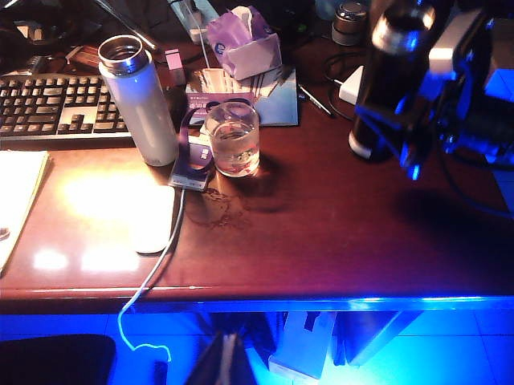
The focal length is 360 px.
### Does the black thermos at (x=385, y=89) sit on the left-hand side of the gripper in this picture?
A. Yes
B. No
B

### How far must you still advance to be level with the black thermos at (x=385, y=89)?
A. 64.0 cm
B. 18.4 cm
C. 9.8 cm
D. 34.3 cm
D

